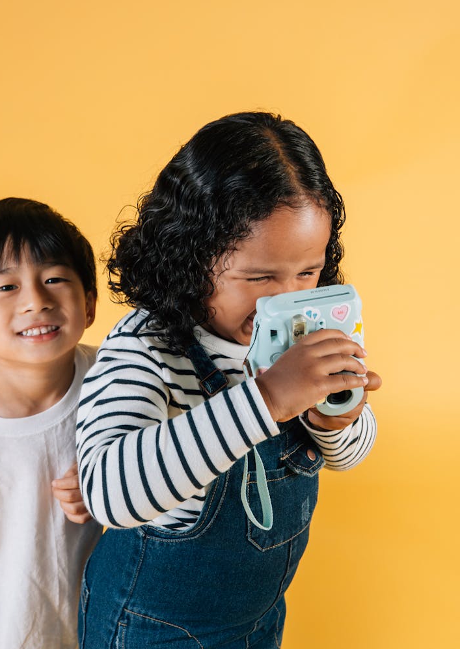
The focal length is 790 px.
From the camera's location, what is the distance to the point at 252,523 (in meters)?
0.87

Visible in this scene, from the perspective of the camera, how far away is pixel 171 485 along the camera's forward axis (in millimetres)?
692

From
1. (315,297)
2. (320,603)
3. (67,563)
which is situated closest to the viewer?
(315,297)

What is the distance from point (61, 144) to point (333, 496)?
1015 mm

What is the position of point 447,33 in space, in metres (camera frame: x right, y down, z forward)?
(0.46, -0.62, 1.69)

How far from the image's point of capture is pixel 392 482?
1.76 meters

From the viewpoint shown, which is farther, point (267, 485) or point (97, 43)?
point (97, 43)

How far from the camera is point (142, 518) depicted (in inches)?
27.9

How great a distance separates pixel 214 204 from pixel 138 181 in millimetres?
1063

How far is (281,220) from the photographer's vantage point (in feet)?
2.66

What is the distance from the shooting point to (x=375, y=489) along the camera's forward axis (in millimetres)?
1754

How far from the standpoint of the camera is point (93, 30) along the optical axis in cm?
181

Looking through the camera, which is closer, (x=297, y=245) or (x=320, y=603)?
(x=297, y=245)

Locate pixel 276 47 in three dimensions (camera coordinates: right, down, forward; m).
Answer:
(0.10, -0.61, 1.76)

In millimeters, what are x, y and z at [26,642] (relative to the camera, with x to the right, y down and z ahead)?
(-263, 410, 1019)

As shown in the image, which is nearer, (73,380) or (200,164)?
(200,164)

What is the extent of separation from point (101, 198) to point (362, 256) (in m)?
0.62

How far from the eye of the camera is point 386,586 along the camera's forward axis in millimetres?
1596

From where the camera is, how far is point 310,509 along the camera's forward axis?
954 mm

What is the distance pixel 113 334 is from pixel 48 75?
3.88 ft

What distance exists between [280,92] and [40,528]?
116 cm

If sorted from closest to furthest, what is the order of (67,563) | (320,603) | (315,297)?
1. (315,297)
2. (67,563)
3. (320,603)

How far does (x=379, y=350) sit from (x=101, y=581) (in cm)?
106
